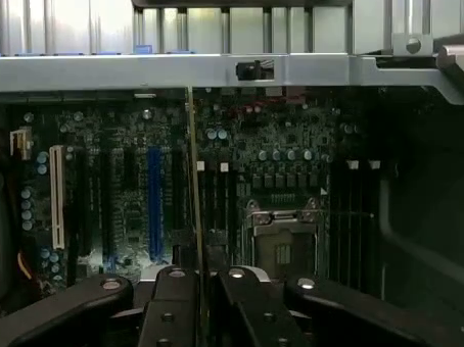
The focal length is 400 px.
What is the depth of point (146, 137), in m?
0.357
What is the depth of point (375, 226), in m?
0.379
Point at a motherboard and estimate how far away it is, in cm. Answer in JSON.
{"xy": [102, 155], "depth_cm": 34.7}
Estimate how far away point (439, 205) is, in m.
0.305
